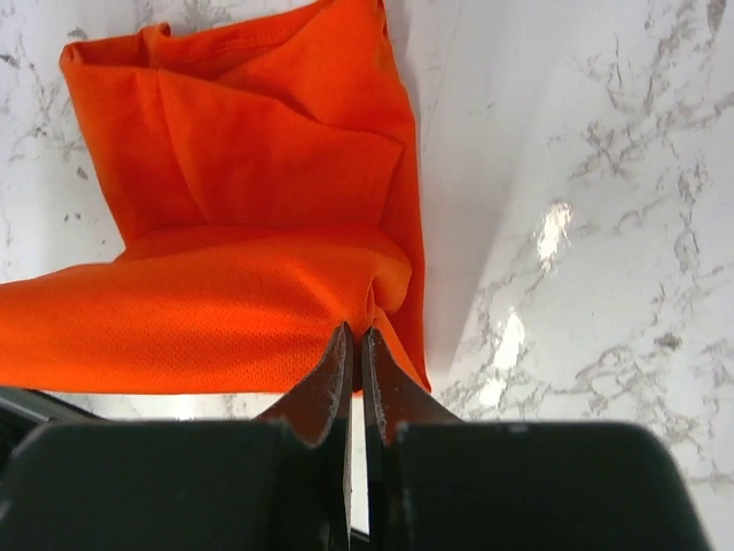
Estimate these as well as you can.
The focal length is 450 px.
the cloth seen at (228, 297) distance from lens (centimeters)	15.9
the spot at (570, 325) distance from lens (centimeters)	26.0
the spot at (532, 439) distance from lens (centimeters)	3.3
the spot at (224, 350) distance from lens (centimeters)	15.6
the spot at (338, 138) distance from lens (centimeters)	24.9
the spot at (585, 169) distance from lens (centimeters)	23.3
